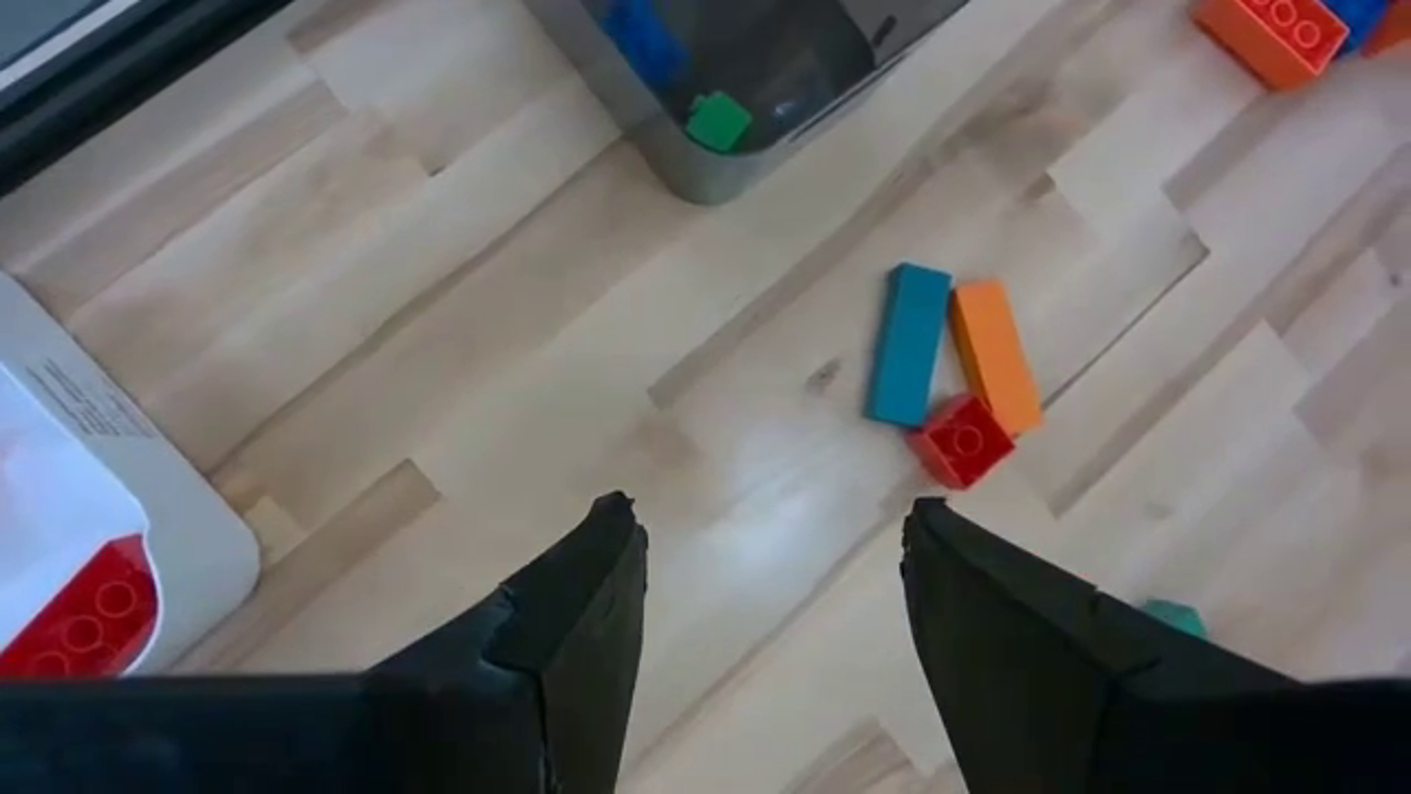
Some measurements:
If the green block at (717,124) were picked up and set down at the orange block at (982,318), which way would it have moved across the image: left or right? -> right
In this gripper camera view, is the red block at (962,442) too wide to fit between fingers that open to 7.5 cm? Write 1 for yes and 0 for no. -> 0
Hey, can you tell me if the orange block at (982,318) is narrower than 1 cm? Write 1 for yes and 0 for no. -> 0
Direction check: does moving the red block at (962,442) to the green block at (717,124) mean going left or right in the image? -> left
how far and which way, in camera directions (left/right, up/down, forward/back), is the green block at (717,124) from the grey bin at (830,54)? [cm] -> left: 5.4, then down: 5.3, then back: 4.7
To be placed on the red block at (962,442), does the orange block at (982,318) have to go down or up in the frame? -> down
